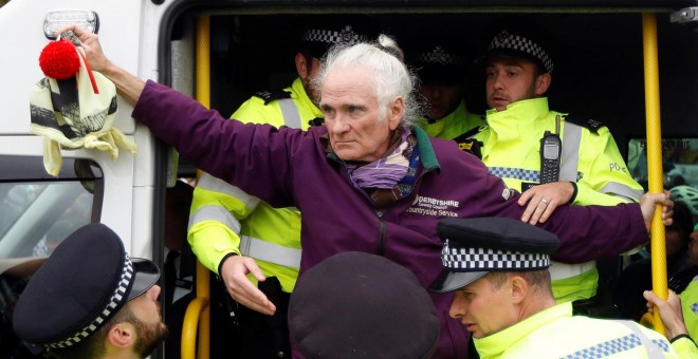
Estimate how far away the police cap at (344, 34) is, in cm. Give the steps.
Edges: (299, 51), (377, 22)
Physical size ≈ 29.1 cm
Size in the image = √((377 - 299)² + (51 - 22)²) = 83 px
Focal length ≈ 1020 px
Distance from the camera = focal length × physical size / size in the image = 1020 × 29.1 / 83 = 357.6 cm
